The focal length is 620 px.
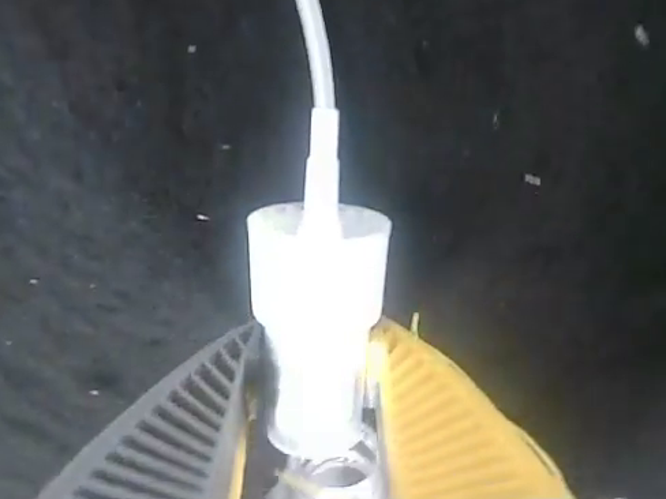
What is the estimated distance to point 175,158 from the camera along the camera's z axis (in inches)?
4.68

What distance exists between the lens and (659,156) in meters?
0.12

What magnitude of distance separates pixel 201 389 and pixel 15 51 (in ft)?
0.22

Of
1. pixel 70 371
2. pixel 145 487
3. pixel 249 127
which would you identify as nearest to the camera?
pixel 145 487

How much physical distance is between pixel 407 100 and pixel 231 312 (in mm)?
61

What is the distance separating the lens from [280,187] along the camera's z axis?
0.406 ft

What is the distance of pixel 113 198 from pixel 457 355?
0.08m

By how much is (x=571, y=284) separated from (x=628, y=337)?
22mm

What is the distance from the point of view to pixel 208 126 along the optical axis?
4.56 inches

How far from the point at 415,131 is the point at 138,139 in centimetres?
5.2

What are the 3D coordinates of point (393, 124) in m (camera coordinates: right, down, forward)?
(0.011, -0.024, 0.117)

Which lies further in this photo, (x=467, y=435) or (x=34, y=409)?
(x=34, y=409)

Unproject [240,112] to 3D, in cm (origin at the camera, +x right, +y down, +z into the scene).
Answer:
(-1.7, -2.5, 11.5)

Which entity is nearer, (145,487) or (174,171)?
(145,487)

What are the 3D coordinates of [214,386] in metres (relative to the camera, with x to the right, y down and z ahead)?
(-0.021, 0.024, 0.110)

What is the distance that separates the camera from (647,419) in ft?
0.52

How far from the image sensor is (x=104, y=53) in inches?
4.29

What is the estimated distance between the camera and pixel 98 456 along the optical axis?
0.299ft

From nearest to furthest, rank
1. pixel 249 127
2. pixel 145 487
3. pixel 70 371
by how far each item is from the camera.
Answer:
pixel 145 487
pixel 249 127
pixel 70 371

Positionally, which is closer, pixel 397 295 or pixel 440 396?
pixel 440 396

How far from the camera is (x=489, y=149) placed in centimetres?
11.9

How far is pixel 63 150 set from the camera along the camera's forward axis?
0.12 meters

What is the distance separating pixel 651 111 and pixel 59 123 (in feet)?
0.36
